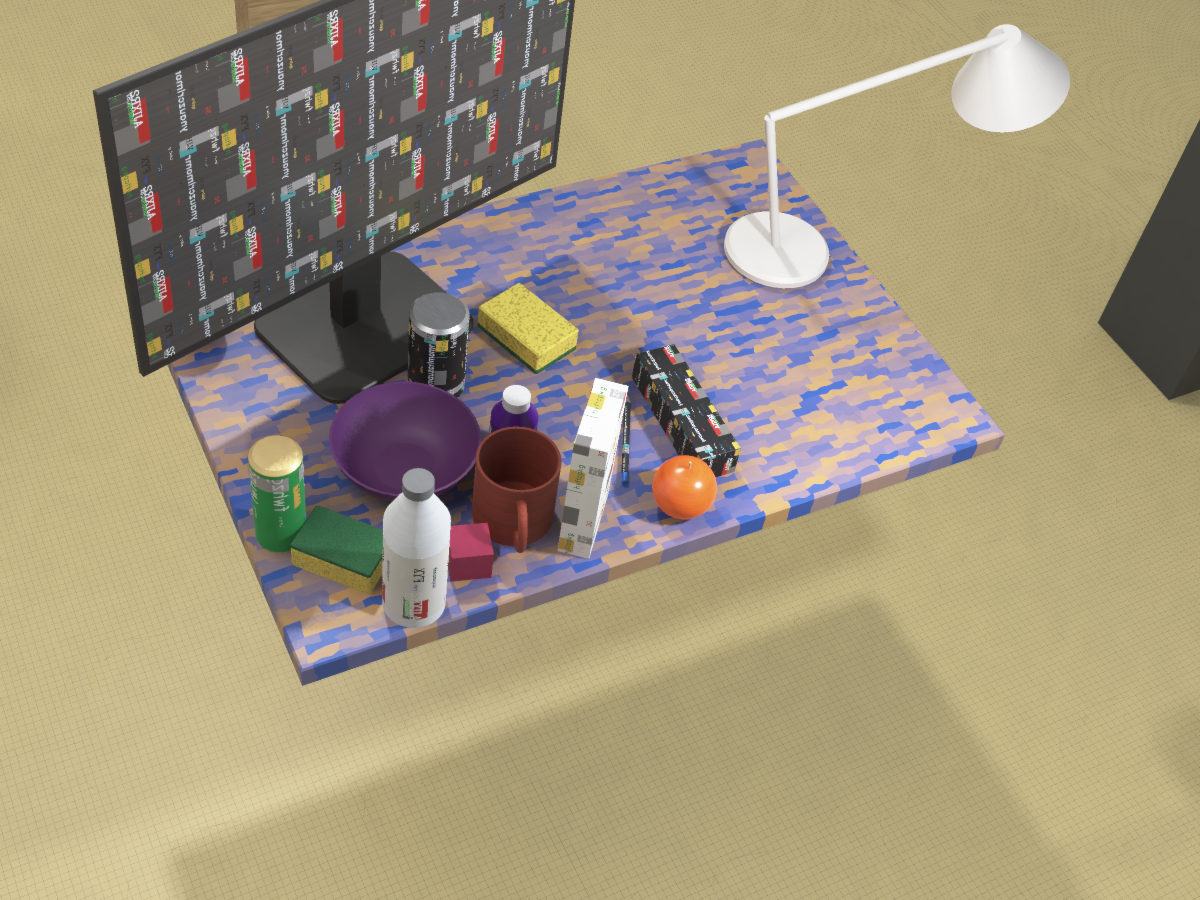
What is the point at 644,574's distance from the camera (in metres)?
2.630

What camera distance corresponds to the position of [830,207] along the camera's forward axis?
3.314 m

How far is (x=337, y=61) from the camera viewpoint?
152.5 centimetres

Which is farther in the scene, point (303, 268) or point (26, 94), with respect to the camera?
point (26, 94)

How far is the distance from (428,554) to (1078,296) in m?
2.122

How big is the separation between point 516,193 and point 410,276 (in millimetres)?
1373

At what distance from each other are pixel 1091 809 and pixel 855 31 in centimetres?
206.2

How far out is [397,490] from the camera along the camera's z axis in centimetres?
168.5

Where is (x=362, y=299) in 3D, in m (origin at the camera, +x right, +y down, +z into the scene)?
(-0.278, -0.176, 1.816)

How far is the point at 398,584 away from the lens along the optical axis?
1.527m

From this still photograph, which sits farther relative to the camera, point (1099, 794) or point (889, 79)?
point (1099, 794)

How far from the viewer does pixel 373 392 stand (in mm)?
1715

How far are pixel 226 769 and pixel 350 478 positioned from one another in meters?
0.867

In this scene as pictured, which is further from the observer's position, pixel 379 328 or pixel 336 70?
pixel 379 328

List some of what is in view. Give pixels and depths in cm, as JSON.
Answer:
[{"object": "sponge", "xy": [527, 328], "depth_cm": 182.6}, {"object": "block", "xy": [470, 552], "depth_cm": 159.7}]

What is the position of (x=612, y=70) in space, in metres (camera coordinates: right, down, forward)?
(0.029, -0.866, 3.542)

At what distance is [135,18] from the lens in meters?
3.468

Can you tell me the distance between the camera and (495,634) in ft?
8.263
